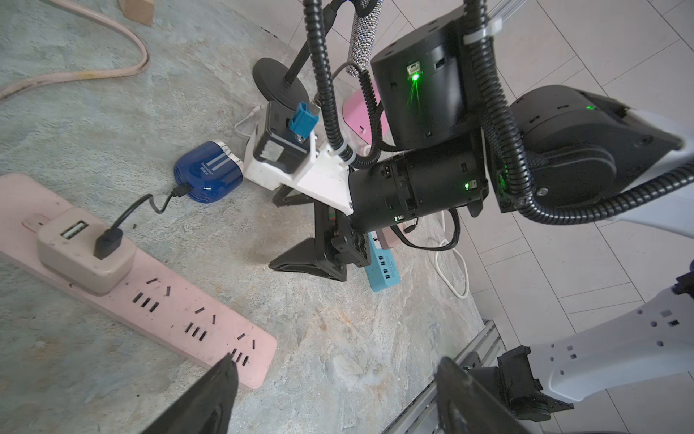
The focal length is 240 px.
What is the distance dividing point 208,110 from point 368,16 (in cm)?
27.4

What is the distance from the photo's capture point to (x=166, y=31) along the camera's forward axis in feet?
1.111

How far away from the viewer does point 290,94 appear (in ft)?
1.495

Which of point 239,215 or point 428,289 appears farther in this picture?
point 428,289

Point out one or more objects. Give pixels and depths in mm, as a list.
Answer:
- blue electric shaver [208, 177]: 262 mm
- pink power strip [169, 312]: 200 mm
- beige USB adapter [80, 251]: 158 mm

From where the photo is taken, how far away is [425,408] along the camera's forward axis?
375mm

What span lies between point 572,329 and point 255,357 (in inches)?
31.72

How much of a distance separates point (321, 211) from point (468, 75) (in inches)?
5.67

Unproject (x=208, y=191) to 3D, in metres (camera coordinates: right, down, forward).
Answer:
(-0.139, -0.037, 0.262)

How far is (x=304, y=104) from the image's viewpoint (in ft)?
0.547

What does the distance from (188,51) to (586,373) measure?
2.241 ft

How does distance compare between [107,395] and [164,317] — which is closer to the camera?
[107,395]

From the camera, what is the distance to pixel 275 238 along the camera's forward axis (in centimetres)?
32.1

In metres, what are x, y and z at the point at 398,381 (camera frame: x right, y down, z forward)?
(0.094, 0.219, 0.370)

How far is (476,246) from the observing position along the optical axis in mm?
780

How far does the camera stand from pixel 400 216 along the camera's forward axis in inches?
8.47

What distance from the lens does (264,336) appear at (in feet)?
0.803

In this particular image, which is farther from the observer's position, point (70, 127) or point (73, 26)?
point (73, 26)
